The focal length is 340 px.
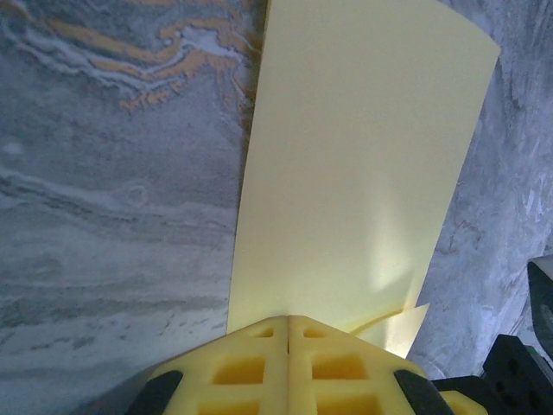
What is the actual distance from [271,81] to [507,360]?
0.164 meters

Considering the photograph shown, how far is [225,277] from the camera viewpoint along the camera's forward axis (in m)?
0.074

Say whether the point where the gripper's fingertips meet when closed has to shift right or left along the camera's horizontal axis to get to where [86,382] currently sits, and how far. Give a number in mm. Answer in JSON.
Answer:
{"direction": "left", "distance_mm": 35}

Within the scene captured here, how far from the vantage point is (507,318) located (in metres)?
0.419

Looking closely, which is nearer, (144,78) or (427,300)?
(144,78)

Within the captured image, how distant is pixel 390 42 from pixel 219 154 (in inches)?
2.31

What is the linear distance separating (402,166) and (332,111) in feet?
0.144

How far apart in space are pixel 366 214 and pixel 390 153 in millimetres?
20

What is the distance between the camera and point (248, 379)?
2.85 inches

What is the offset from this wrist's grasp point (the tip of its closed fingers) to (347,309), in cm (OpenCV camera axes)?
(2.2, -0.1, 2.3)

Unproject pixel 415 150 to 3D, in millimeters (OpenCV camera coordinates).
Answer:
(46, -20, 117)

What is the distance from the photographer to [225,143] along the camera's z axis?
0.210ft

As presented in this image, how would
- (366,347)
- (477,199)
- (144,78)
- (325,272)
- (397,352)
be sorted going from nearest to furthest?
(144,78) < (366,347) < (325,272) < (397,352) < (477,199)

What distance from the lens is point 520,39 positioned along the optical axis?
0.162 m

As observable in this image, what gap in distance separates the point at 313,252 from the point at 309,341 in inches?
1.00

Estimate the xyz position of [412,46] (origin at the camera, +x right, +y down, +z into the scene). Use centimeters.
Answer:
(3.8, -4.7, 9.7)

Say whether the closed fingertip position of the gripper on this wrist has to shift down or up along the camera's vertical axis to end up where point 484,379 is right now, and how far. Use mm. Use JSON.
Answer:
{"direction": "down", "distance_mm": 48}

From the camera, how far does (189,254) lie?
0.215 feet

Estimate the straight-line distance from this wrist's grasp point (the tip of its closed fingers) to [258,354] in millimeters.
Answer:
24

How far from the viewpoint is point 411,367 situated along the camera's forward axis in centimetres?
6.4

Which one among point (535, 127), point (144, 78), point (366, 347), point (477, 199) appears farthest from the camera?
point (535, 127)

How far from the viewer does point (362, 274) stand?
0.115 m

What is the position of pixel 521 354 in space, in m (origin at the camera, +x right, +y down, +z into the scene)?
(0.108, 0.066, 0.151)

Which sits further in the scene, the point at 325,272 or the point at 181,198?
the point at 325,272

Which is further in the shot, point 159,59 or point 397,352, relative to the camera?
point 397,352

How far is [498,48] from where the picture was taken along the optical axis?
14.5 cm
